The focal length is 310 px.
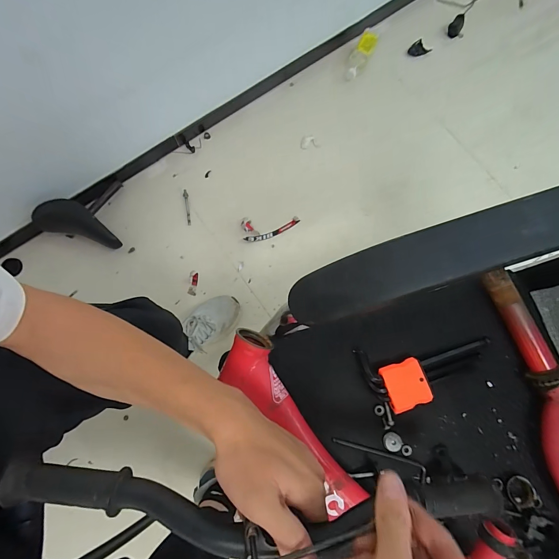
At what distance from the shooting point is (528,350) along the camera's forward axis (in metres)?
0.383

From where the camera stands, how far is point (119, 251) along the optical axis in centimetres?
90.8

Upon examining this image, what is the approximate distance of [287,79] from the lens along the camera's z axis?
1.041m

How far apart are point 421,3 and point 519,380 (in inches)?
48.58

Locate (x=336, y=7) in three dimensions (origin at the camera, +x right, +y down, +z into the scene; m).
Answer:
(0.157, -0.754, 0.913)

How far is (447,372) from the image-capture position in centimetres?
38.5

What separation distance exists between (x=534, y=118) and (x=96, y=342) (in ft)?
3.903

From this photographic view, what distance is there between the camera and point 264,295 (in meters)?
0.882

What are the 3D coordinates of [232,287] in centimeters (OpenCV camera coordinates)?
(-13.5, 2.5, 88.8)

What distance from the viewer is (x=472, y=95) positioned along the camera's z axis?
99.4 cm

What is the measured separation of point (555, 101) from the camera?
92.1 cm

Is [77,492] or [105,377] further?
[105,377]

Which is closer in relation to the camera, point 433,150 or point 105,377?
point 105,377

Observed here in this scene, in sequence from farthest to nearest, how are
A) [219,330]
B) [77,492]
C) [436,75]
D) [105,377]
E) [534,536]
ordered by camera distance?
[436,75], [219,330], [534,536], [105,377], [77,492]

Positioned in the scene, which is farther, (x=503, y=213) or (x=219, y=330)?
(x=219, y=330)

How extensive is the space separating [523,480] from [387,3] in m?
1.275

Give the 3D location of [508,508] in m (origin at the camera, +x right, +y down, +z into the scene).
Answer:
(0.274, 0.276, 0.361)

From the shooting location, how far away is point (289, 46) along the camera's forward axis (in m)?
0.941

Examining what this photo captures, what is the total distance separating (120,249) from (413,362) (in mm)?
839

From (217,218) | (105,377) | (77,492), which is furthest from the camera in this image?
(217,218)

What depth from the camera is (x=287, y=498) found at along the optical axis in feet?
0.716

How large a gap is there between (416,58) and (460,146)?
0.332 meters

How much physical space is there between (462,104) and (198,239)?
2.983 feet
